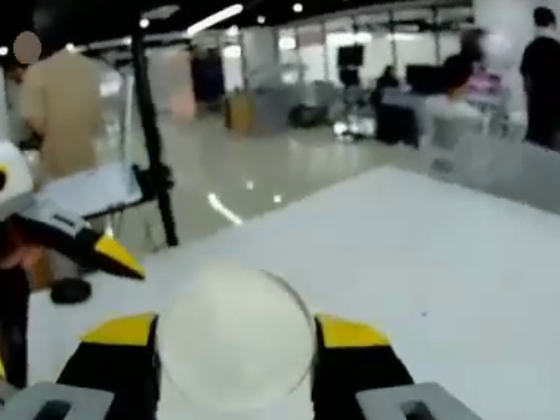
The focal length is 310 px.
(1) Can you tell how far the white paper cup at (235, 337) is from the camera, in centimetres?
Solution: 9.3cm
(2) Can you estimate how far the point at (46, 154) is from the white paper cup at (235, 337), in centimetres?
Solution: 147.1cm
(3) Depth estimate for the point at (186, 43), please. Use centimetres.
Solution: 486.2cm
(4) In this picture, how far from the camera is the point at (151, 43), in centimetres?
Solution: 478.1cm
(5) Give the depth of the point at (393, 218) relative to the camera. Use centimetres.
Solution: 78.2cm
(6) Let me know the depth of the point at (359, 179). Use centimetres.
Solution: 106.0cm
